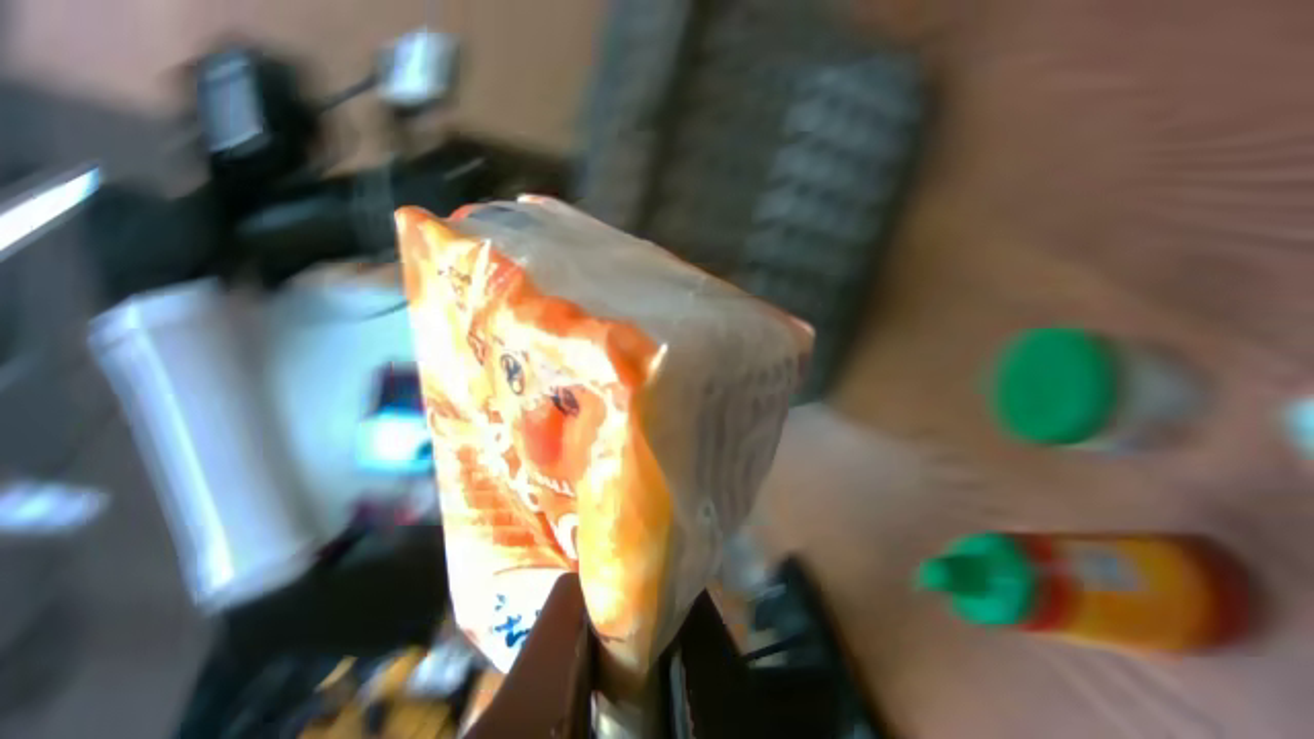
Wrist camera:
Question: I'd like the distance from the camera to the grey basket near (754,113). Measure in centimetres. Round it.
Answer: 52 cm.

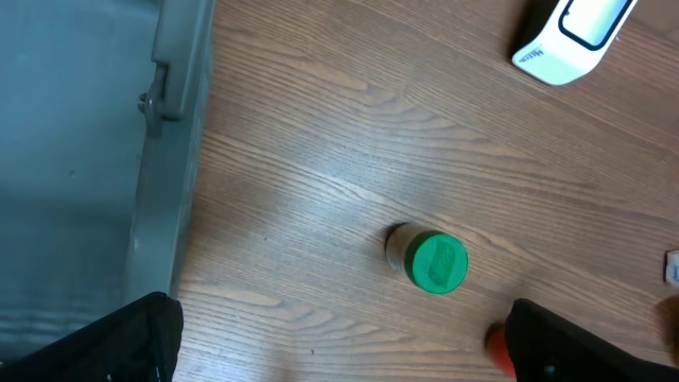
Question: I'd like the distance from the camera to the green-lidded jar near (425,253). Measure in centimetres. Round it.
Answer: 36 cm.

